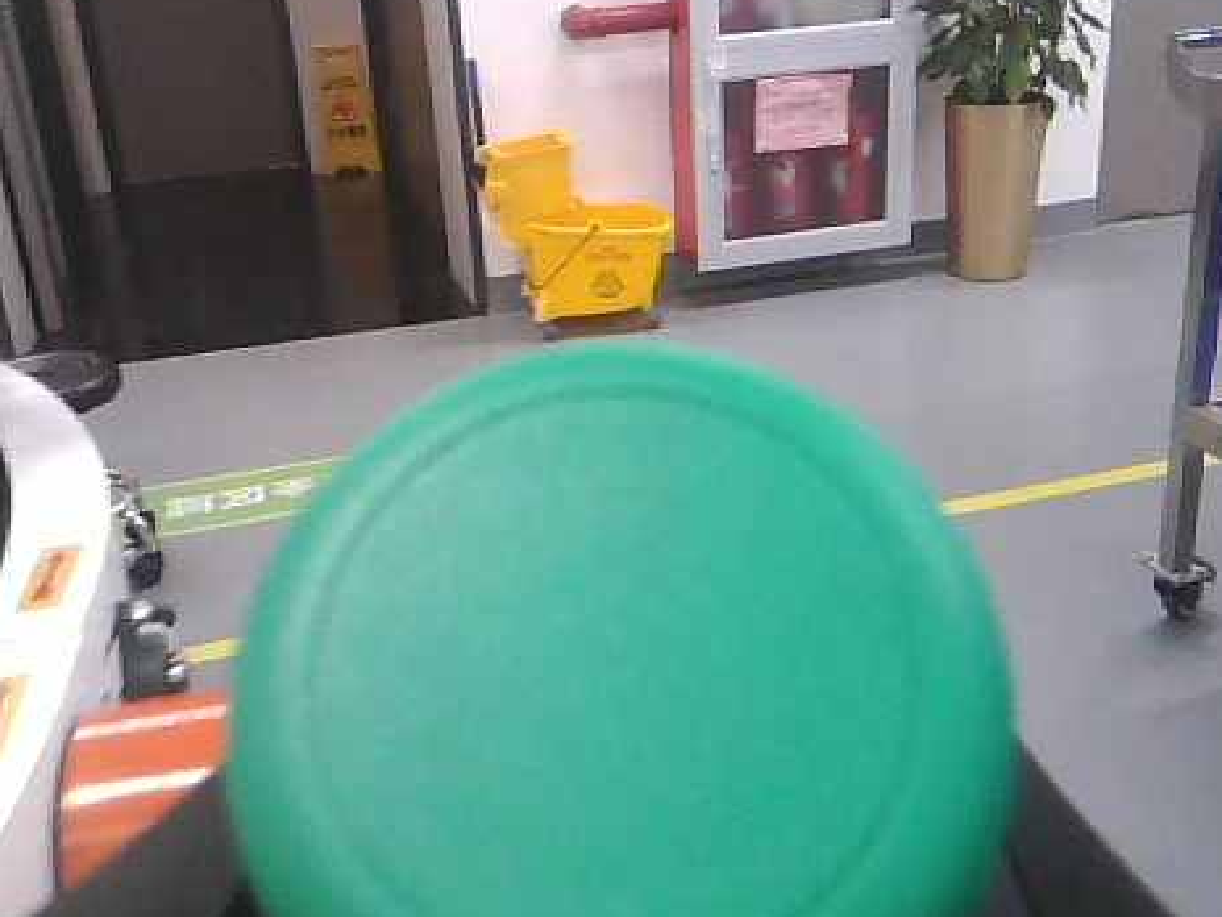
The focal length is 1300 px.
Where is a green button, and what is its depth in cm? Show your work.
Pixel: (620, 718)
Edges: (233, 719), (1012, 719)
Span in pixels = 1012 - 233 = 779 px
Real span ≈ 4.3 cm
Depth = focal length * real span / span in pixels = 1300 * 4.3 / 779 = 7.2 cm
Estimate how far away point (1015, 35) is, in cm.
371.4
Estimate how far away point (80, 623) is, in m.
0.713
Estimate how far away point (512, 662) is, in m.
0.072
